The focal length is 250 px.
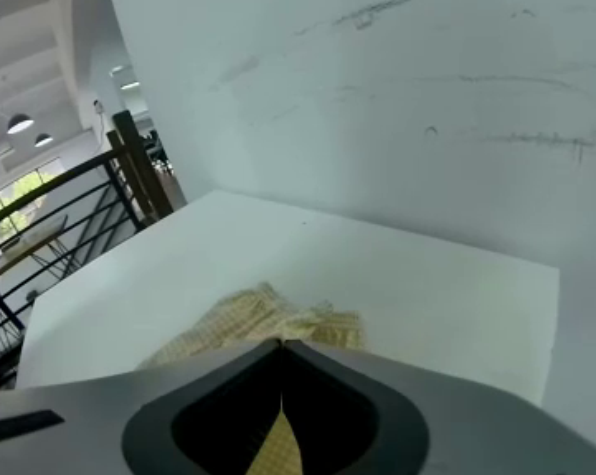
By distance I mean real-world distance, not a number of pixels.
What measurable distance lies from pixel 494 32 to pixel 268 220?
45.3cm

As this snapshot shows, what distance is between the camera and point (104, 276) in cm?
48.7

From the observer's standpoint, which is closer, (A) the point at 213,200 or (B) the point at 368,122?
(B) the point at 368,122

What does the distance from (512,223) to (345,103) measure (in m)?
0.266

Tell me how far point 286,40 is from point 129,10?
2.878 feet

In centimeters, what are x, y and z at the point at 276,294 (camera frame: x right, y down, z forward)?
(-2.8, 7.5, 32.2)

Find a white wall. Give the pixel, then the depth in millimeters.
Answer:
[459,5], 160 millimeters

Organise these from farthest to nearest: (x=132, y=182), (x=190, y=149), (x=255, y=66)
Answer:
(x=132, y=182), (x=190, y=149), (x=255, y=66)

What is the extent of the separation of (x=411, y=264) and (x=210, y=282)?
295mm

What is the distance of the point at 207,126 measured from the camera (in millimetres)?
626

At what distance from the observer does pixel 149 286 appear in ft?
1.357

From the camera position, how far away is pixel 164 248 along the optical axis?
522 mm

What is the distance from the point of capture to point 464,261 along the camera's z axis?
0.270 meters

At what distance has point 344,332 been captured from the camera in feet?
0.798

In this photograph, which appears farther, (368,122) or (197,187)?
(197,187)

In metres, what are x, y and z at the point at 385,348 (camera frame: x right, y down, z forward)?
(0.082, 0.105, 0.220)

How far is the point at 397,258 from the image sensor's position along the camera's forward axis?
0.313 metres

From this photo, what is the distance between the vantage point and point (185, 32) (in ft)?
1.531
